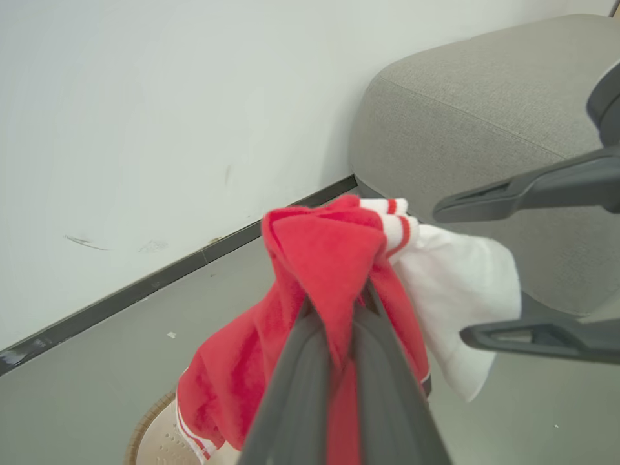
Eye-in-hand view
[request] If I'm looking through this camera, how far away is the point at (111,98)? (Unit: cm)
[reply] Approx. 42.4cm
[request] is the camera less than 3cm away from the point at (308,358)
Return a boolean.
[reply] False
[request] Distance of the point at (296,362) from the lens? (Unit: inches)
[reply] Approx. 2.6in
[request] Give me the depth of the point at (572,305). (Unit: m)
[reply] Approx. 0.434m
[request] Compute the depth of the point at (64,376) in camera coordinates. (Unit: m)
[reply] Approx. 0.554m
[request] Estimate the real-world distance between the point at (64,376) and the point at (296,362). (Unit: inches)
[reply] Approx. 26.2in
